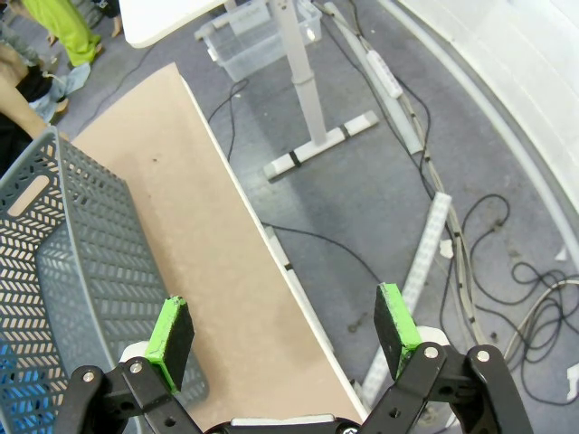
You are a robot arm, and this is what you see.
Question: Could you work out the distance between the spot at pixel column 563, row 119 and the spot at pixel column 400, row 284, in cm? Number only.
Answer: 86.4

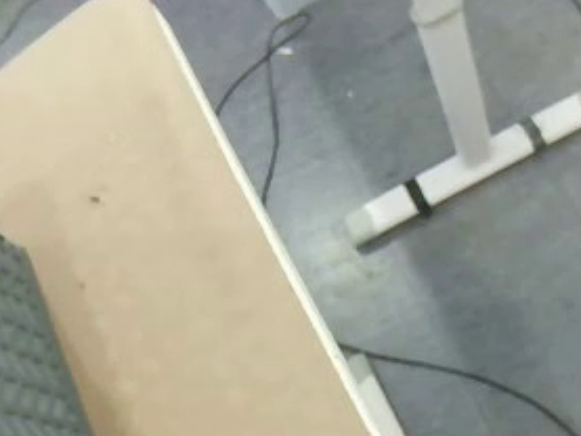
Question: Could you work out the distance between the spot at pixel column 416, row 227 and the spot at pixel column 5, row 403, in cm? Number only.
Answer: 106.6

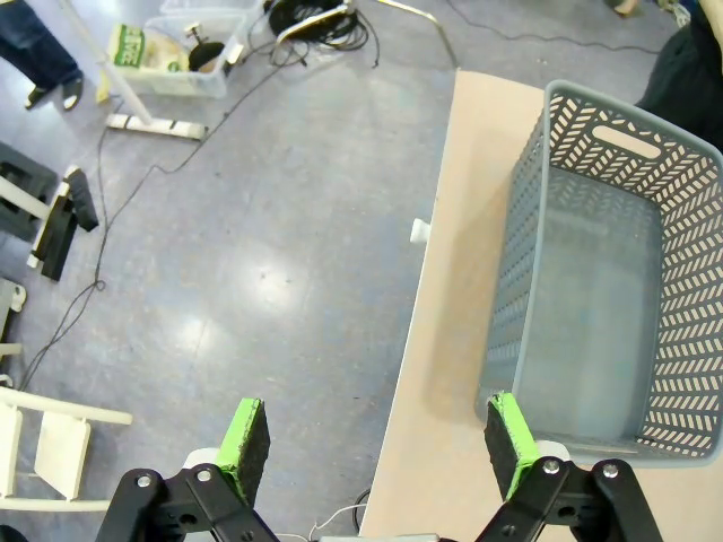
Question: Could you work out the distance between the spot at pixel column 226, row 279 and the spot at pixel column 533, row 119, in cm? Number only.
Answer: 109.2

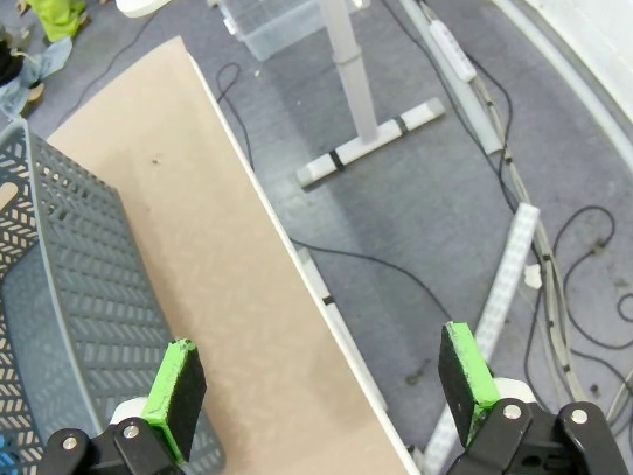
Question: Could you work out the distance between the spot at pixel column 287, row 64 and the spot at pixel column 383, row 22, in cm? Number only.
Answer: 38.4

